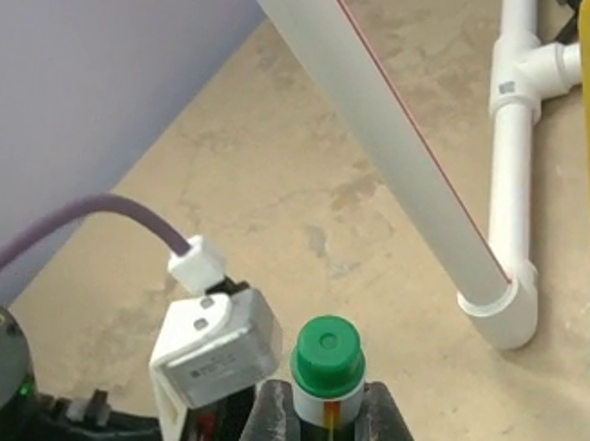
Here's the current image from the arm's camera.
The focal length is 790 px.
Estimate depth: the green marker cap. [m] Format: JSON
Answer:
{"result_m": 0.110}
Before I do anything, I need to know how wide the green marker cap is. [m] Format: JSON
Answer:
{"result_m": 0.010}
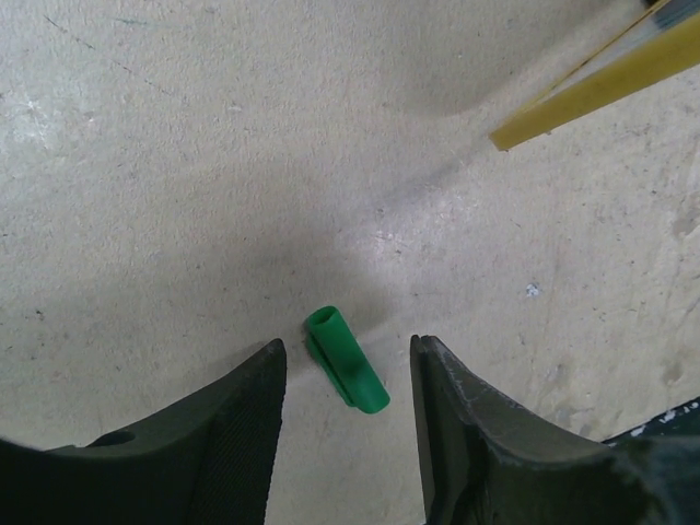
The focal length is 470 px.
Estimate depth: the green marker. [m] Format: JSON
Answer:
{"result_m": 0.155}
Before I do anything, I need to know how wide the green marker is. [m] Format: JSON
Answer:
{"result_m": 0.014}
